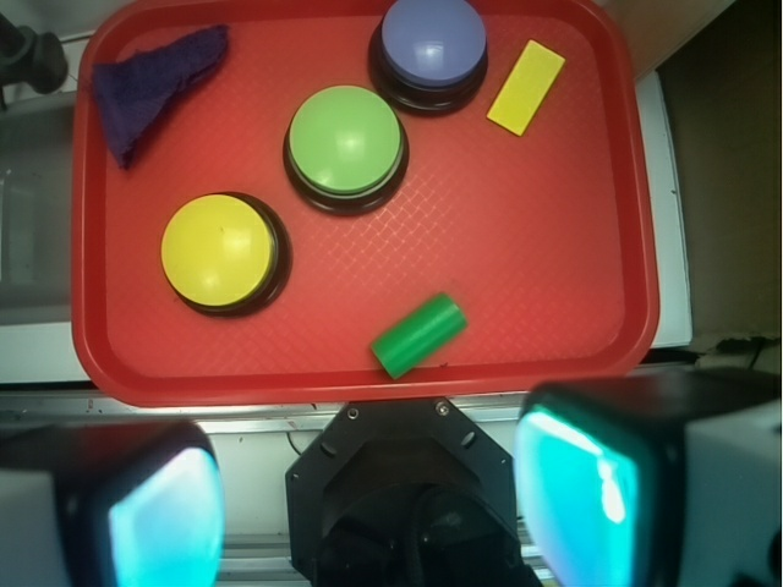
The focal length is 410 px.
Tap the yellow wedge block at (x=526, y=86) on its left side, camera view. Does the yellow wedge block at (x=526, y=86) end up closer or farther, relative to the green button at (x=346, y=141)?
1) farther 2) closer

1) farther

If you index the photo as a matrix with rows counted from the top, does the blue-purple button at (x=432, y=40) sit in an earlier row than the green button at (x=346, y=141)?
1) yes 2) no

1) yes

In a selfie-style mirrored version of this photo, is the yellow wedge block at (x=526, y=86) on the left side?
1) yes 2) no

1) yes

After trading the spots of the green button at (x=346, y=141) and the yellow button at (x=219, y=251), which way would the yellow button at (x=219, y=251) have moved in the picture, left or right?
1) right 2) left

1) right

If a robot mixed up left and right and fetched what it thought was the right one of the blue-purple button at (x=432, y=40) and the yellow button at (x=219, y=251) in this image, which would it bring, the yellow button at (x=219, y=251) or the blue-purple button at (x=432, y=40)?
1) the blue-purple button 2) the yellow button

2) the yellow button

